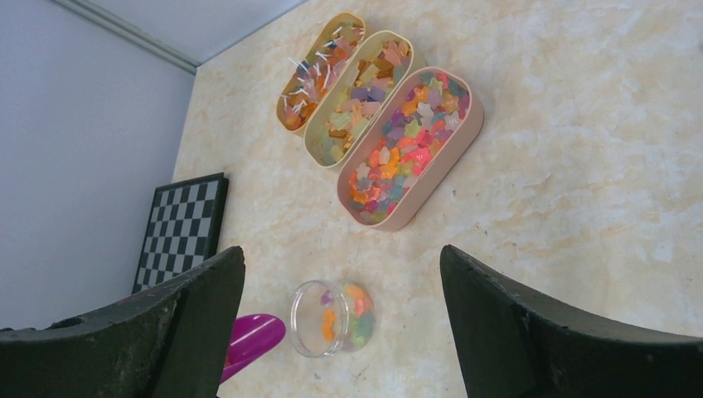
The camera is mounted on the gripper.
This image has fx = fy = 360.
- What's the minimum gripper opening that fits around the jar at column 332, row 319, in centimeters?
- 9.6 cm
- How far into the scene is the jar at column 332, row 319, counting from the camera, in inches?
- 15.3 in
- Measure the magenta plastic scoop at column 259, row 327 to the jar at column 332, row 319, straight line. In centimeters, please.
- 7.7 cm
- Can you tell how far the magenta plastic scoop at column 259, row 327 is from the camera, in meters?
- 0.365 m
